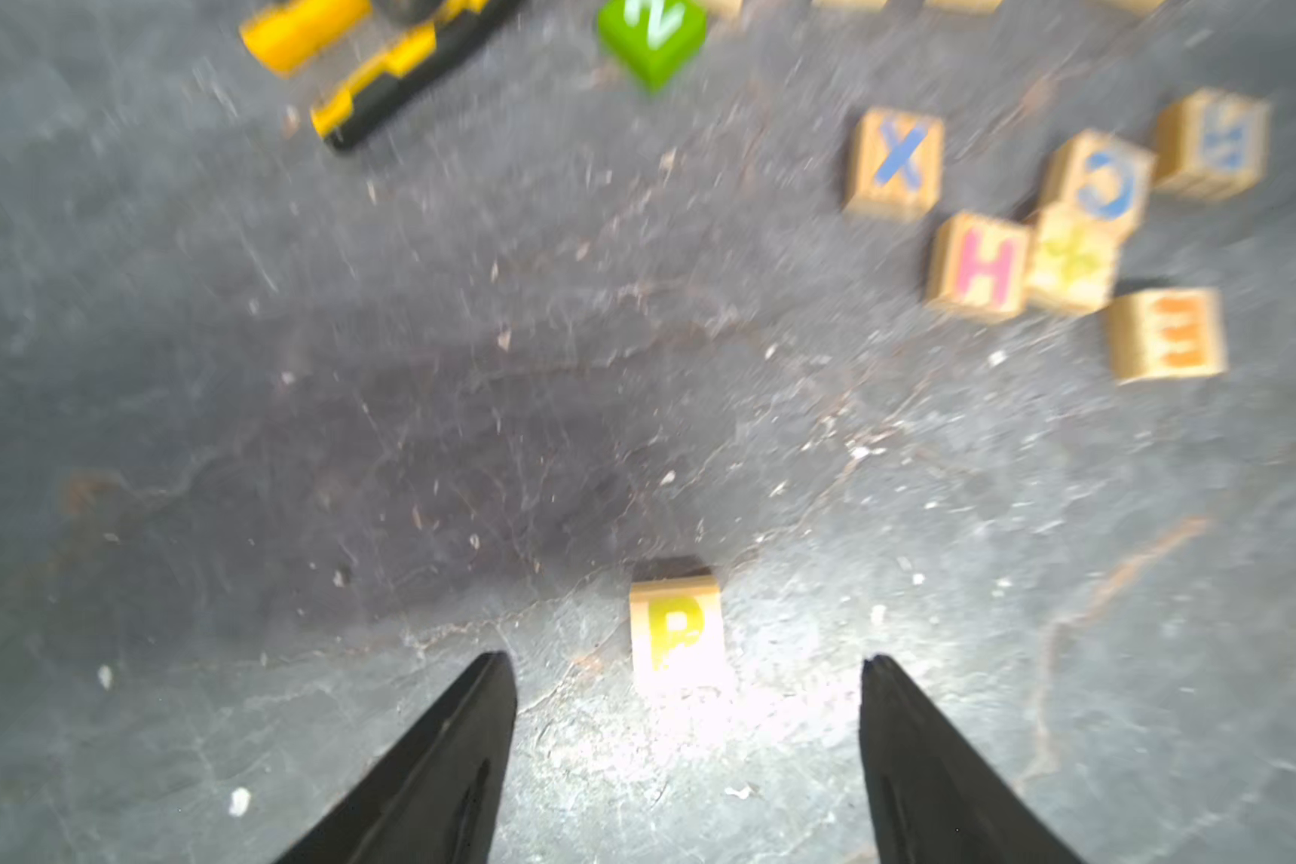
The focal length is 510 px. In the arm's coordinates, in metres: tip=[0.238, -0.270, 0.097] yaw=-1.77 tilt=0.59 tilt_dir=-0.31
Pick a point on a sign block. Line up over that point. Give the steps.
Sign block: pixel (1210, 136)
Spot straight below the gripper: (666, 591)
Offset right in the picture ≈ 0.211 m
Offset up in the picture ≈ 0.155 m
Picture right, in the arm's axes = (cos(yaw), sin(yaw)) = (cos(-1.77), sin(-1.77)) = (-0.198, -0.980)
Picture up, in the arm's axes = (-sin(yaw), cos(yaw)) = (0.980, -0.198)
Move = offset right × picture right + offset up × picture up = 0.211 × (-0.198, -0.980) + 0.155 × (0.980, -0.198) = (0.110, -0.237) m
Target = tip + move = (0.238, -0.270) + (0.110, -0.237) = (0.348, -0.507) m
Distance to move = √(0.110² + (-0.237)²) = 0.261 m
Lined up already (within 0.02 m)? 0.261 ≥ 0.02, so no
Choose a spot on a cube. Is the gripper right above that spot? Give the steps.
Cube: pixel (893, 183)
Spot straight below the gripper: (666, 591)
Offset right in the picture ≈ 0.082 m
Offset up in the picture ≈ 0.133 m
Picture right, in the arm's axes = (cos(yaw), sin(yaw)) = (cos(-1.77), sin(-1.77)) = (-0.198, -0.980)
Picture up, in the arm's axes = (-sin(yaw), cos(yaw)) = (0.980, -0.198)
Move = offset right × picture right + offset up × picture up = 0.082 × (-0.198, -0.980) + 0.133 × (0.980, -0.198) = (0.114, -0.107) m
Target = tip + move = (0.238, -0.270) + (0.114, -0.107) = (0.352, -0.377) m
Distance to move = √(0.114² + (-0.107)²) = 0.156 m
Lined up (within 0.02 m)? 0.156 ≥ 0.02, so no
